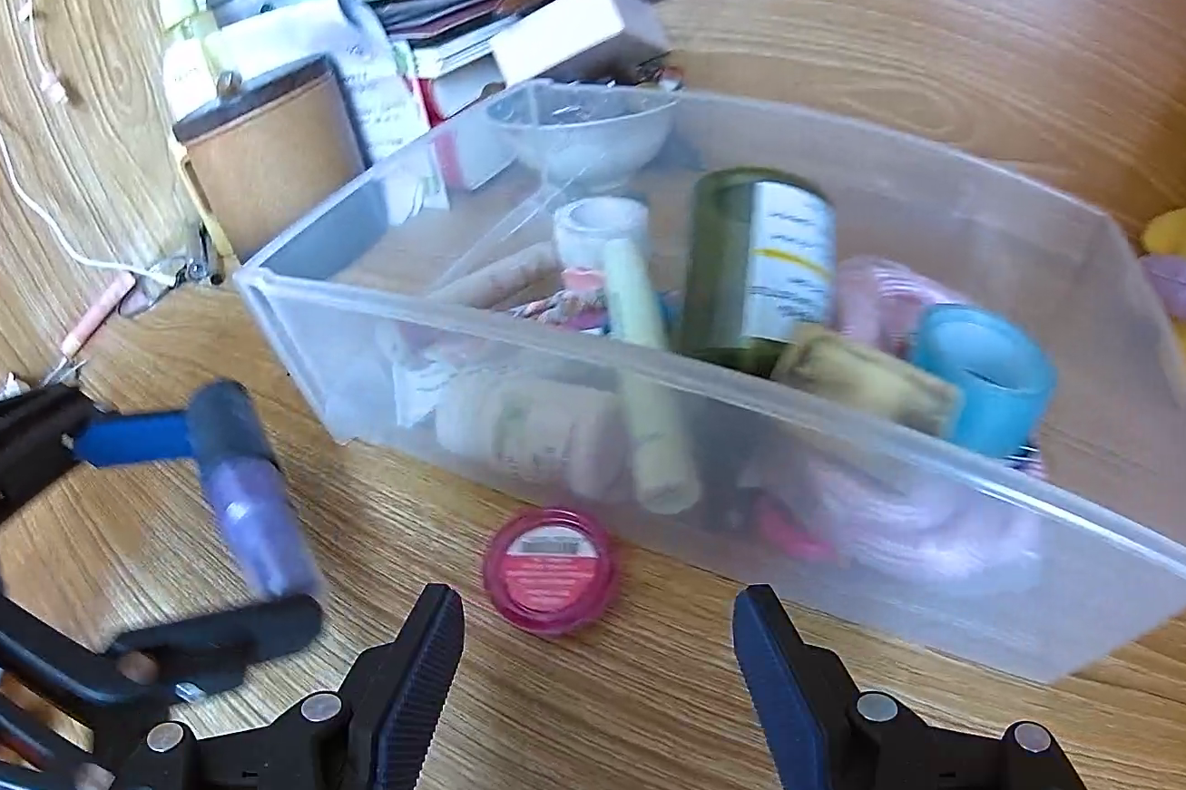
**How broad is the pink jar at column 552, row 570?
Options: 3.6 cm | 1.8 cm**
3.6 cm

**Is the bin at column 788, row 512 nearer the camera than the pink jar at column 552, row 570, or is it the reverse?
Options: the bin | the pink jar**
the bin

